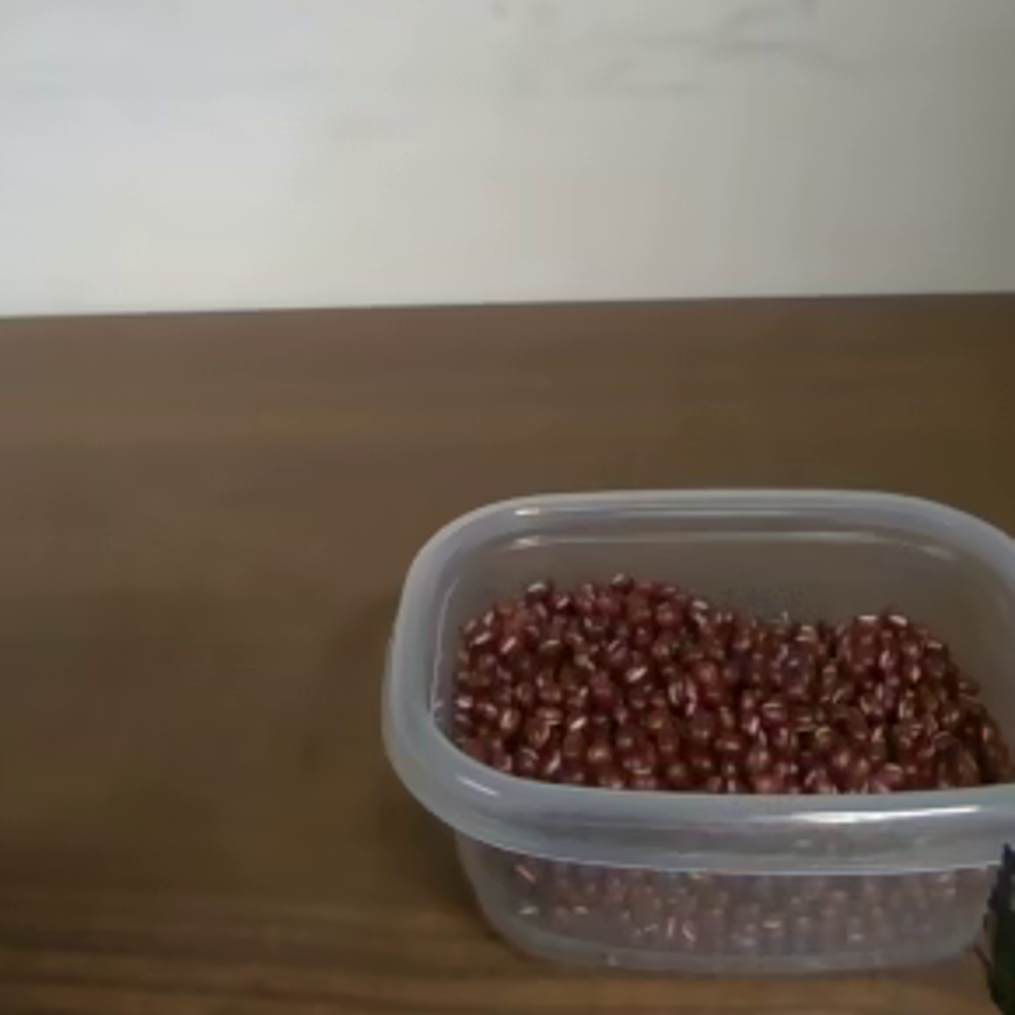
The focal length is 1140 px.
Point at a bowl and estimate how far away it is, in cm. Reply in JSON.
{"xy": [680, 883], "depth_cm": 24.0}
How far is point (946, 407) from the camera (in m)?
0.504
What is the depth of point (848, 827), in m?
0.216
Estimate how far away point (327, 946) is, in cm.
28.1
